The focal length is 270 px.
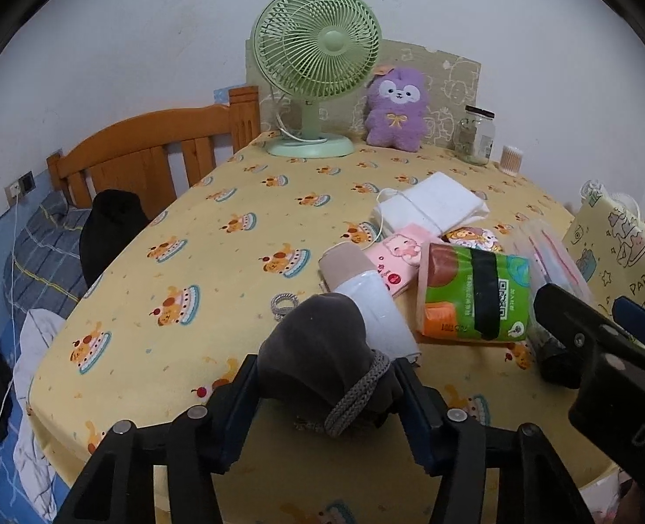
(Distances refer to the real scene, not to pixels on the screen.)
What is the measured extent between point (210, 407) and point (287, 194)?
269 mm

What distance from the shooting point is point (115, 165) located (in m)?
0.661

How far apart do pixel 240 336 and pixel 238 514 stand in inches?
3.88

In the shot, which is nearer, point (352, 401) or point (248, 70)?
point (352, 401)

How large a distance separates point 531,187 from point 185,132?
88.2cm

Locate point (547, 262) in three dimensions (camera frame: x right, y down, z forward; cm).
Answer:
(14.8, -0.5, 13.4)

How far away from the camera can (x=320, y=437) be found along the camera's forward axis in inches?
3.96

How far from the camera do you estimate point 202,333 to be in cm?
14.7

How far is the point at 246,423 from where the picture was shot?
8.0cm

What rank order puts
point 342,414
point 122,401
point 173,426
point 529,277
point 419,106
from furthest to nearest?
point 419,106 → point 529,277 → point 122,401 → point 342,414 → point 173,426

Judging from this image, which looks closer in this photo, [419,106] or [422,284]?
[422,284]

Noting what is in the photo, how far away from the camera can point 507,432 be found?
60mm

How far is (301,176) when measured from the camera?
0.366m

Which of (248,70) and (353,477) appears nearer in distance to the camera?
(353,477)

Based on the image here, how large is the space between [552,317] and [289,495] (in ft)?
0.439

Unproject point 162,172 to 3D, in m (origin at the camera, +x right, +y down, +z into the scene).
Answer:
(-0.488, -0.287, 0.697)

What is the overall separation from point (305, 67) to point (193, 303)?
35.6 cm

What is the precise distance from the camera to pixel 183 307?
164mm

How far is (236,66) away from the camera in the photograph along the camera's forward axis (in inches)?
21.10

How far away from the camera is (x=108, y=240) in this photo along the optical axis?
1.707 ft

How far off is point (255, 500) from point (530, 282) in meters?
0.193

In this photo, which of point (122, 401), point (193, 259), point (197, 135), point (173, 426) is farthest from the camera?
point (197, 135)

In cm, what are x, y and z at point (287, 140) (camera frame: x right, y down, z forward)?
(-6.7, -23.5, 48.1)
